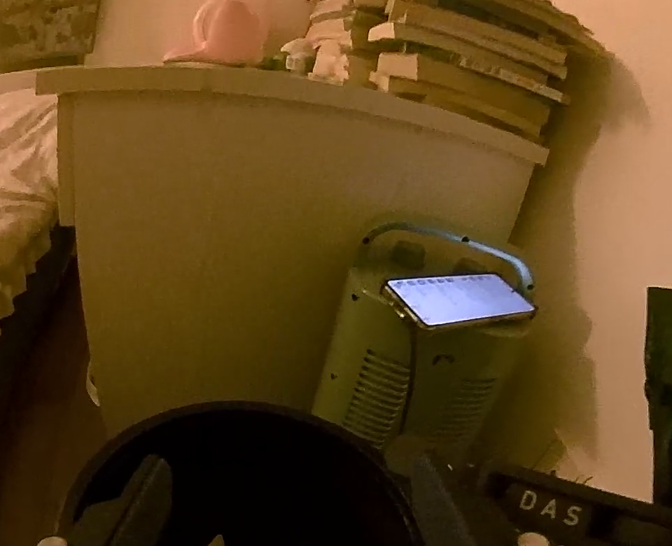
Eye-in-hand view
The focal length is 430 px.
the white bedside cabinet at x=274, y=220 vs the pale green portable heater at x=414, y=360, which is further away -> the white bedside cabinet
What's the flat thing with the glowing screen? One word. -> Phone
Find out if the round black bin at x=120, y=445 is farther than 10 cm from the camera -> yes
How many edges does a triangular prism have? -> Nine edges
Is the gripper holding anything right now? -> No, nothing visible
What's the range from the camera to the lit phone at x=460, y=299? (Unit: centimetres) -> approximately 40.6 cm
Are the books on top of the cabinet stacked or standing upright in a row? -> They're lying flat in stacks.
